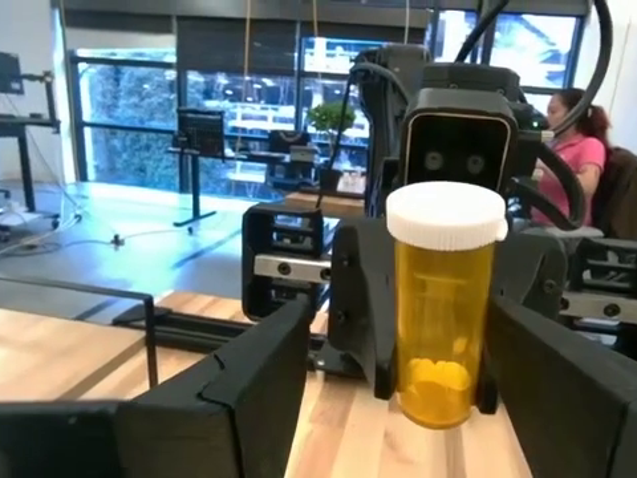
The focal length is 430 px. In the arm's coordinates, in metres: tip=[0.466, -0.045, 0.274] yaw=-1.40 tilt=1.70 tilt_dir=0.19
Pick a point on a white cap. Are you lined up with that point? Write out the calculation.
White cap: at (445, 214)
Spot straight below the gripper: (395, 318)
Offset right in the picture ≈ 0.007 m
Offset up in the picture ≈ -0.008 m, ignoring height (the point only appears above the landing spot because of the viewpoint)
Picture right, in the arm's axes = (cos(yaw), sin(yaw)) = (cos(-1.40), sin(-1.40)) = (0.170, -0.985)
Picture up, in the arm's axes = (-sin(yaw), cos(yaw)) = (0.985, 0.170)
Move = offset right × picture right + offset up × picture up = 0.007 × (0.170, -0.985) + (-0.008) × (0.985, 0.170) = (-0.007, -0.008) m
New position = tip + move = (0.466, -0.045) + (-0.007, -0.008) = (0.459, -0.053) m
Distance to move = √((-0.007)² + (-0.008)²) = 0.011 m
Lined up (within 0.02 m)? 0.011 < 0.02, so yes
